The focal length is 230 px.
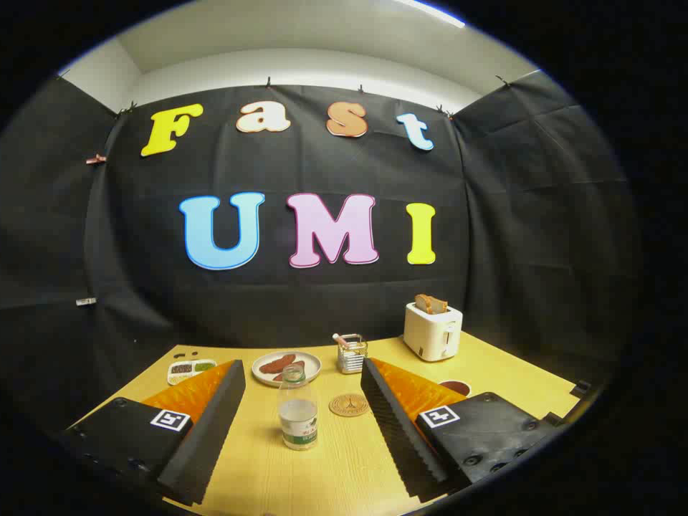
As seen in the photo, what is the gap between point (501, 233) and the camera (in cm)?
105.8

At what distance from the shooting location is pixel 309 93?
0.94 metres

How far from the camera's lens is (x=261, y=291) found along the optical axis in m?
0.76

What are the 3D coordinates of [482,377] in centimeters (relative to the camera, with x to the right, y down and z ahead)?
(39.4, 35.3, 47.0)

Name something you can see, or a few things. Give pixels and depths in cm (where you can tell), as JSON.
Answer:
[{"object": "small clear plastic bottle", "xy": [298, 407]}, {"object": "yellow wooden table", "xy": [335, 466]}, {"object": "cup", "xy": [455, 388]}, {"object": "round brown coaster", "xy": [349, 405], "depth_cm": 40.5}]

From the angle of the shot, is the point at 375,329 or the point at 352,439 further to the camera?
the point at 375,329

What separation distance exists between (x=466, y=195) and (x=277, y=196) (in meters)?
1.08

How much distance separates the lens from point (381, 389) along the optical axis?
0.10 m

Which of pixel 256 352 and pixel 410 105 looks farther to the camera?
pixel 410 105

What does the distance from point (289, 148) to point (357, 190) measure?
1.155 ft

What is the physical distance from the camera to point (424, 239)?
1.06m

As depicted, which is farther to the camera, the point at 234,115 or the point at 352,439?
the point at 234,115

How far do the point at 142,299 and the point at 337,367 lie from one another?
0.73 metres

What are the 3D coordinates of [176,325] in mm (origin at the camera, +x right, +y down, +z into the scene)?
(-594, 280, 655)

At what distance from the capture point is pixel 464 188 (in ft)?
4.06

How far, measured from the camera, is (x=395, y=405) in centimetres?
8.3

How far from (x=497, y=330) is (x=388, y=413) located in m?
1.32

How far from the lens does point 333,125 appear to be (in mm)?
957
